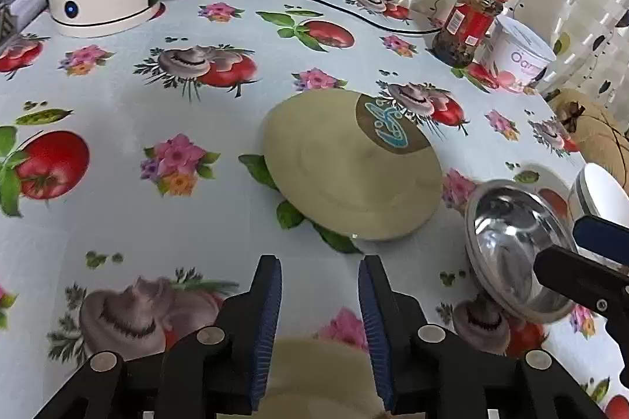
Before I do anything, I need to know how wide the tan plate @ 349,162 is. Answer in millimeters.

145 millimeters.

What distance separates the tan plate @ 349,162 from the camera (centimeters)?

28.6 centimeters.

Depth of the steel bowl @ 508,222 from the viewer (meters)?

0.280 meters.

